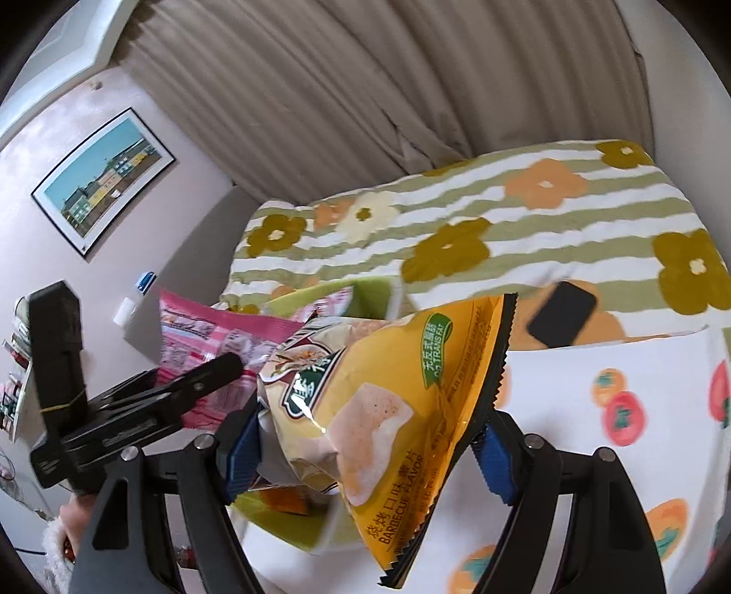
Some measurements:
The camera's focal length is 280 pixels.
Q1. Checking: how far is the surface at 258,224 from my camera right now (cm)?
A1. 129.2

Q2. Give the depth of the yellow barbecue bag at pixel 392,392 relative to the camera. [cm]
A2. 8.4

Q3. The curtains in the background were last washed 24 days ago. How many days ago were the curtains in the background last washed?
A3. 24 days ago

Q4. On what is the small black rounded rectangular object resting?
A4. It is resting on the floral and striped cloth that covers the table.

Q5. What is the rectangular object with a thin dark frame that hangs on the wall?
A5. A framed picture of buildings

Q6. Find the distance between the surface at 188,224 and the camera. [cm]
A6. 122.3

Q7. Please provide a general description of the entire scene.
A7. A black gripper holds a shiny packet above a table covered with patterned cloths, while a second black gripper at the left holds a pink packet near a green container. A dark, flat rectangular object lies on the table. Behind the table are greyish-brown curtains, and a framed picture hangs on the wall at the left.

